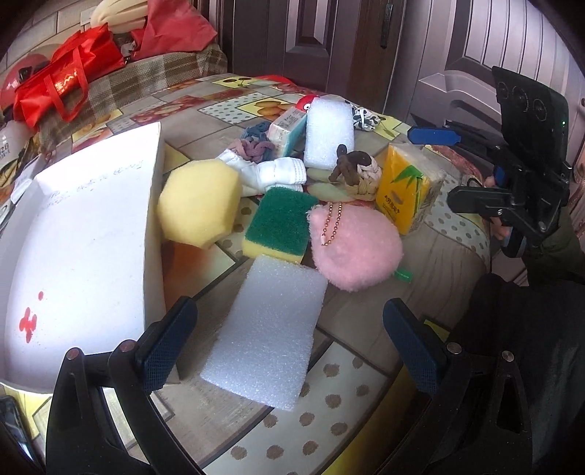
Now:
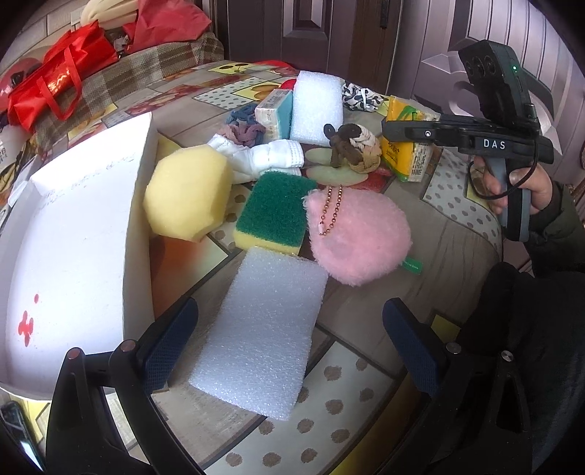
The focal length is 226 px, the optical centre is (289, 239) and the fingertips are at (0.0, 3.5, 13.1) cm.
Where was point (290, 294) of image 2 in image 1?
[294, 297]
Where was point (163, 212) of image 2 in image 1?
[176, 220]
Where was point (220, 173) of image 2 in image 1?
[232, 187]
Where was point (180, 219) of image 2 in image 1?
[193, 226]
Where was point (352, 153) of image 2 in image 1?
[353, 175]
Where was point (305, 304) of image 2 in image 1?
[308, 306]
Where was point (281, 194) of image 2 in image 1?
[286, 208]
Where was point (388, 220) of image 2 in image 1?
[382, 234]
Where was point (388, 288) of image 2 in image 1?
[382, 295]
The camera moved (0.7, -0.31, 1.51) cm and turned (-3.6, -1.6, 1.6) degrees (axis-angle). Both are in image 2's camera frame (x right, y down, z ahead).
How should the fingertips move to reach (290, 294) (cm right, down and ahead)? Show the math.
Same point in image 1: (294, 297)
Lens distortion: small
With the camera's turn undone = (294, 297) rotated by (3.6, 1.6, -1.6) degrees = (302, 282)
Shift in x = 302 - 290 = 12 px
Pixels from centre = 302 - 289 = 13 px
Depth = (focal length * move right - pixels from centre * move ahead) / shift = (226 * 0.7 - 13 * 1.51) / 12 = (158.2 - 19.63) / 12 = 138.57 / 12 = 11.5 cm
Right of the camera = (x - centre x) * depth / focal length = (290 - 289) * 11.5 / 226 = 0.1 cm
Down from the camera = (y - centre y) * depth / focal length = (294 - 239) * 11.5 / 226 = 2.8 cm
Offset = (right, down, depth) - fingertips = (0.1, 2.8, 11.5) - (0.0, 3.5, 13.1) = (0.1, -0.7, -1.6) cm
Between the fingers? yes
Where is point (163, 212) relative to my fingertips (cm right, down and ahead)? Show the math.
Same point in image 1: (176, 220)
Lens distortion: too large to triangulate
Estimated depth ~ 13.3 cm
Right of the camera ~ -8.4 cm
Down from the camera ~ -1.8 cm
Offset = (right, down, depth) - fingertips = (-8.4, -1.8, 13.3) - (0.0, 3.5, 13.1) = (-8.4, -5.3, 0.2) cm
Between the fingers? no
